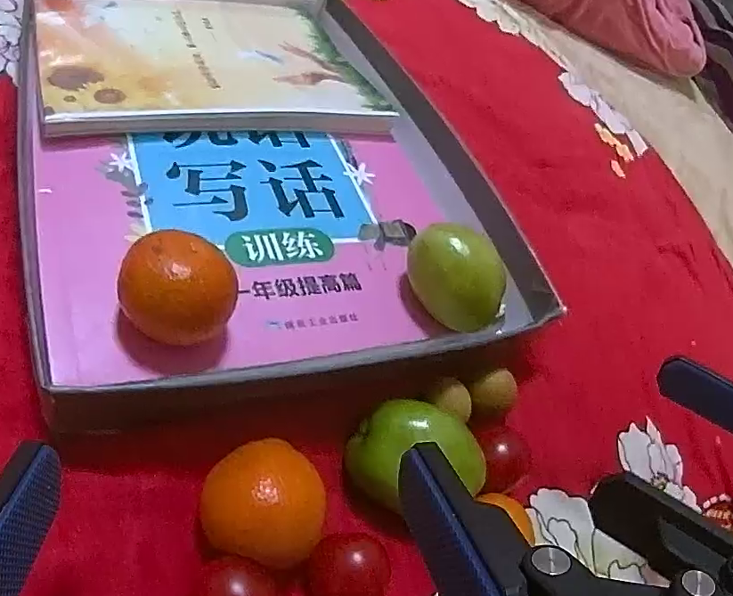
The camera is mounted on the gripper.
Input: Depth to the spot at [580, 83], please.
Output: 503 mm.
Input: Give me the depth of the spot at [66, 345].
Output: 169 mm.
Input: Between the spot at [541, 554] and the spot at [66, 345], how far is it?
Output: 161 mm.
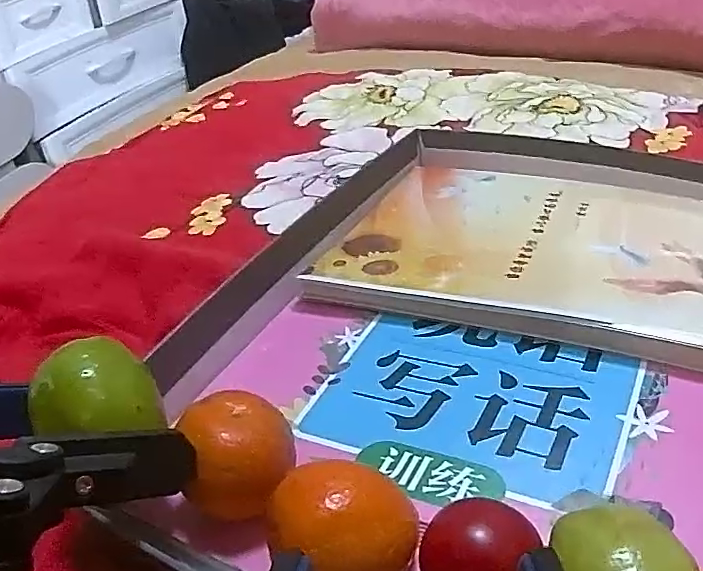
Input: Depth to the spot at [1, 436], please.
Output: 179 mm.
Input: Give me the depth of the spot at [355, 418].
Output: 215 mm.
Input: Between the spot at [135, 279] and the spot at [284, 18], how far is it?
Output: 1663 mm.
